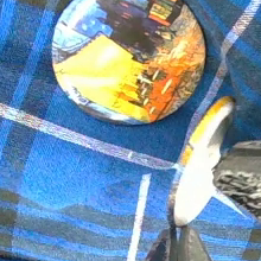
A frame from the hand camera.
- The round shiny brooch @ 128,51 — depth?
A) 14 centimeters
B) 41 centimeters
C) 72 centimeters
D) 24 centimeters
- A
- Distance from camera: which is greater, the spot at 46,128 or the spot at 204,216?
A) the spot at 204,216
B) the spot at 46,128
- A
- Say which is more distant from the camera: the spot at 146,173 or the spot at 212,133.
A) the spot at 212,133
B) the spot at 146,173
- B
- The spot at 120,202 further away than the spot at 253,12?
A) No
B) Yes
- B
- Estimate the camera's range to the spot at 68,88.
A) 14 centimeters
B) 10 centimeters
- A
- The spot at 212,133 is how far from the spot at 204,216?
A) 9 centimeters
B) 5 centimeters
C) 27 centimeters
D) 15 centimeters
- B
